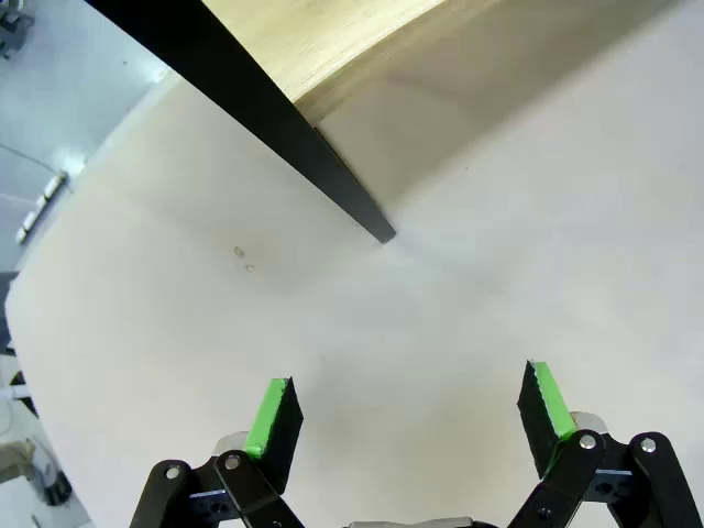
Query: Report the depth value at the spot at pixel column 187, row 208. Report lengths in inches. Leave out the unit.
Result: 10.9
Query: Report the depth value at the spot at pixel column 422, row 330. Report lengths in inches. Leave out the unit.
Result: 9.1
Query: Report the depth value at the spot at pixel column 395, row 28. Report lengths in inches. Leave out the unit.
Result: 9.8
Query: Report the depth value at the spot at pixel column 582, row 490. Report lengths in inches. Leave out the unit.
Result: 2.7
Query: Report the depth value at the spot at pixel column 322, row 114. Report lengths in inches. Leave out the unit.
Result: 10.1
